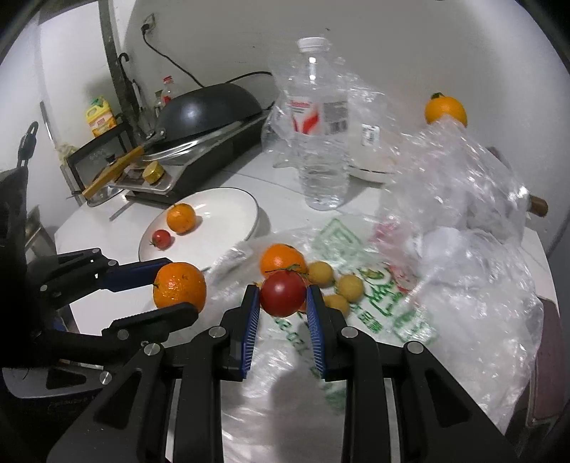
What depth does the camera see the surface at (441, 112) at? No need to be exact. I'd estimate 29 cm.
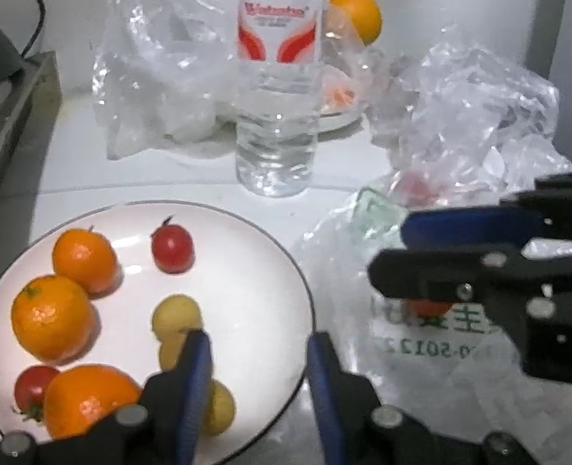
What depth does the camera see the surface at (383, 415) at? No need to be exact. I'd estimate 8 cm.
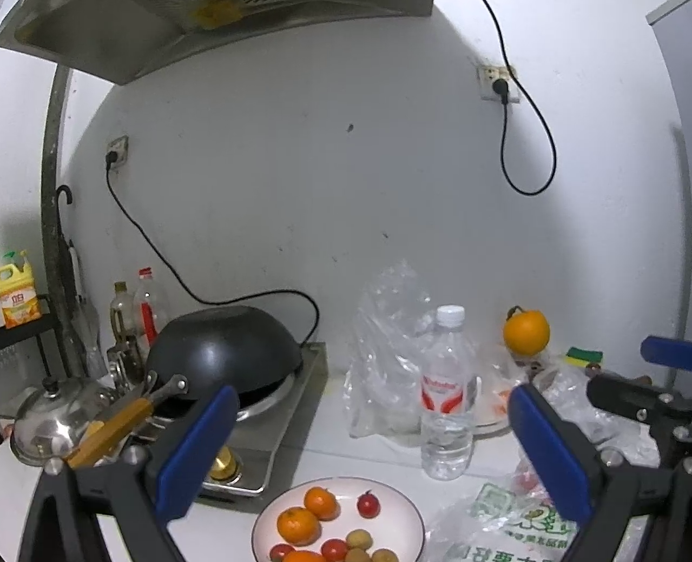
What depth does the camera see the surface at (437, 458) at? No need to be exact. I'd estimate 36 cm.
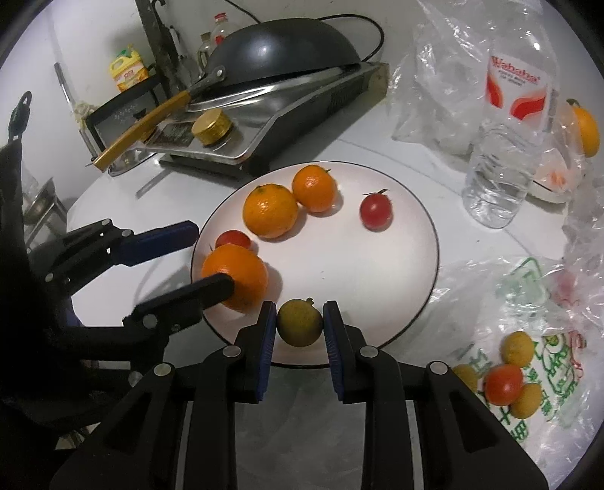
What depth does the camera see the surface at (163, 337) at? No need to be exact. I'd estimate 9 cm.
